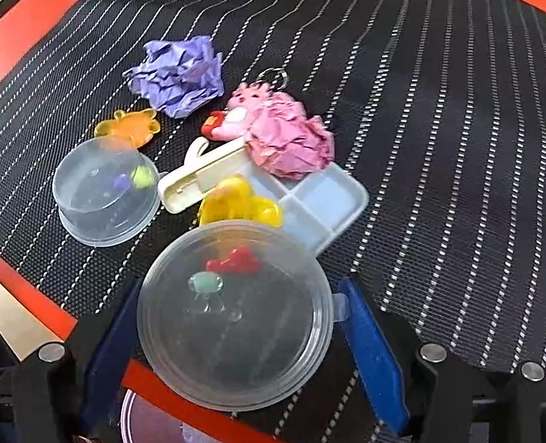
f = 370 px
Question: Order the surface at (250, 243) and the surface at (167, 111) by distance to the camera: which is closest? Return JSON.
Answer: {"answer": "surface at (250, 243)"}

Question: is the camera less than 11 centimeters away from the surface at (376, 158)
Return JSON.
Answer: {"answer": false}

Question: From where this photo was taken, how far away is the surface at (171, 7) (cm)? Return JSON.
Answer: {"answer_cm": 25.3}

